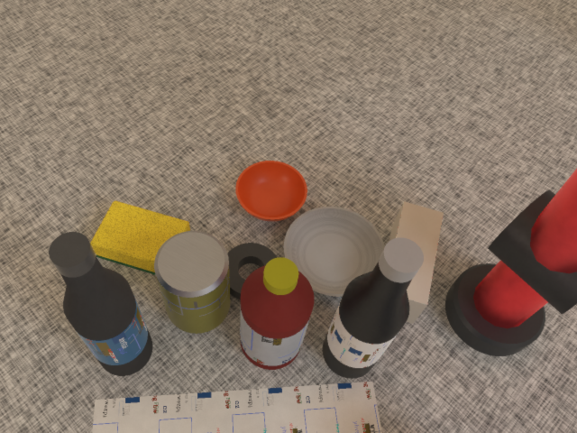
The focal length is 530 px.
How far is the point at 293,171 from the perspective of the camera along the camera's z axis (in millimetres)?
693

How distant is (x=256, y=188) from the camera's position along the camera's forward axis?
0.70m

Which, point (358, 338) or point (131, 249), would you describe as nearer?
point (358, 338)

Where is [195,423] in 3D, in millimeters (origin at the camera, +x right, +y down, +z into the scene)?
(-97, 214, 545)

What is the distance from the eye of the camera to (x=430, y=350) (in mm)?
609

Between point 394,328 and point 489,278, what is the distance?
0.534 ft

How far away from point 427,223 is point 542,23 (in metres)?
0.53

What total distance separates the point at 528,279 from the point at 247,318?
10.21 inches

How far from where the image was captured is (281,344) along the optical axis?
1.673ft

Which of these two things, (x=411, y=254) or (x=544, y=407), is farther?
(x=544, y=407)

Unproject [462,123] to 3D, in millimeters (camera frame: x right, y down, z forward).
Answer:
(256, -138, 800)

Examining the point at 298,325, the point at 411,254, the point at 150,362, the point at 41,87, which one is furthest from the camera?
the point at 41,87

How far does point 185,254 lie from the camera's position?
0.52 m

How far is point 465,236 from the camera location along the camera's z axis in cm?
69.4

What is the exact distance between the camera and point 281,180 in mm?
706

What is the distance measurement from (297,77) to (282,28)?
0.377 ft

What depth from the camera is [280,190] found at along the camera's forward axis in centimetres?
70.4
